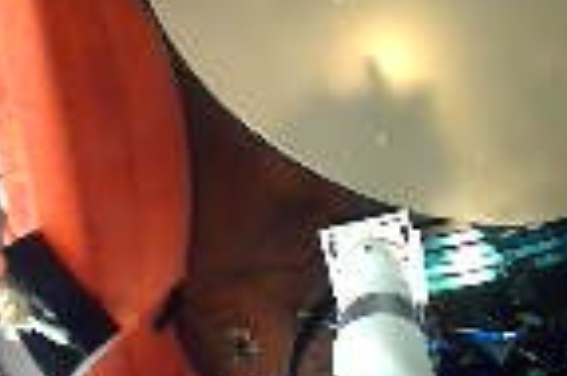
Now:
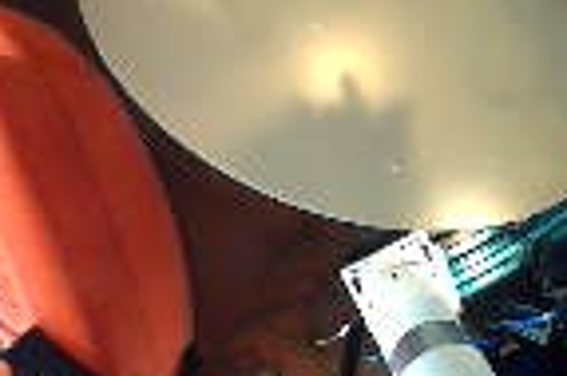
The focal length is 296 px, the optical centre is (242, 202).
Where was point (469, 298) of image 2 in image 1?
[437, 294]
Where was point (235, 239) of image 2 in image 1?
[243, 194]
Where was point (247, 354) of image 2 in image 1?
[230, 307]
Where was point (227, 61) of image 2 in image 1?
[256, 14]
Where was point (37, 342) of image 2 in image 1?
[36, 244]
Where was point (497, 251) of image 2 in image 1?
[477, 256]
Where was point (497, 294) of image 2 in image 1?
[467, 302]
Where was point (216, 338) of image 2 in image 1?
[204, 285]
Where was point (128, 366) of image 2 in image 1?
[116, 287]
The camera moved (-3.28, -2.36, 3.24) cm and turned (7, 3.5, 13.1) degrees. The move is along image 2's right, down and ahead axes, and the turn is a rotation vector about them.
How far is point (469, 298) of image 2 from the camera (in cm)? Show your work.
Same point in image 1: (437, 294)
Lens distortion: too large to triangulate
Depth by eye ≈ 35.9 cm
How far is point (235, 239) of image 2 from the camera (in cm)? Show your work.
Same point in image 1: (243, 194)
Lens distortion: small
With the camera's turn undone = (243, 194) rotated by (-7, -3.5, -13.1) degrees = (227, 232)
Disparity in x = 227 - 235 = -8 px, too small to triangulate
Depth by eye ≈ 110.1 cm
